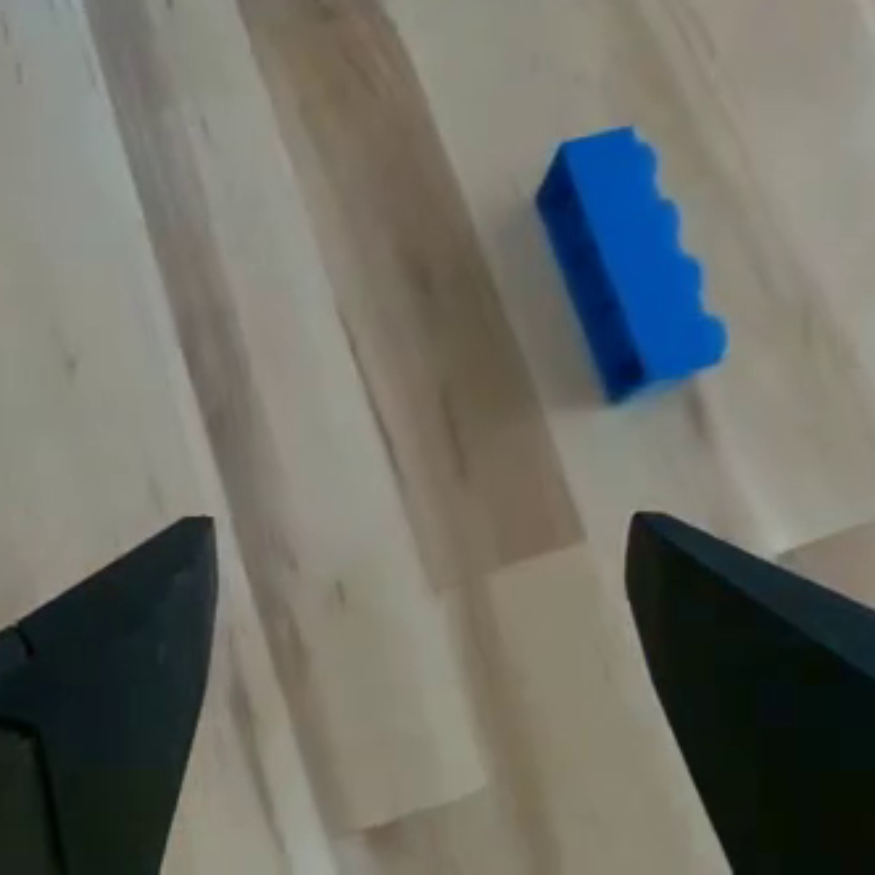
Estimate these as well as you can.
(1) 0.015 meters of clearance, enough for the loose blue brick?
a: Yes
b: No
Solution: b
(2) How long is the loose blue brick, as best you can tell?
a: 0.03 meters
b: 0.06 meters
Solution: b
